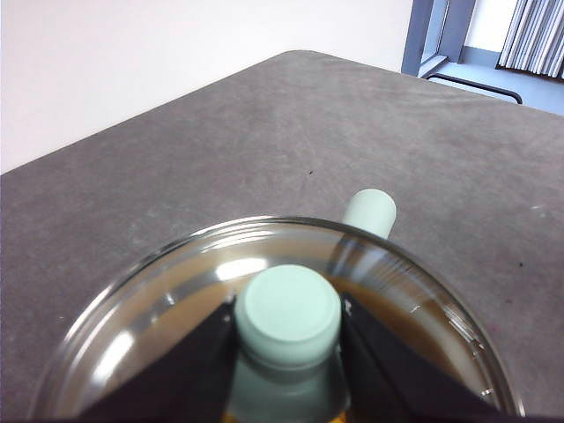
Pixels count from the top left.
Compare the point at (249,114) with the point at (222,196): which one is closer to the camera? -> point at (222,196)
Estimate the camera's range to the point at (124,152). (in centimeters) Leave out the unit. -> 51.7
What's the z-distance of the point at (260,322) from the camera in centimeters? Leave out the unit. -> 10.1
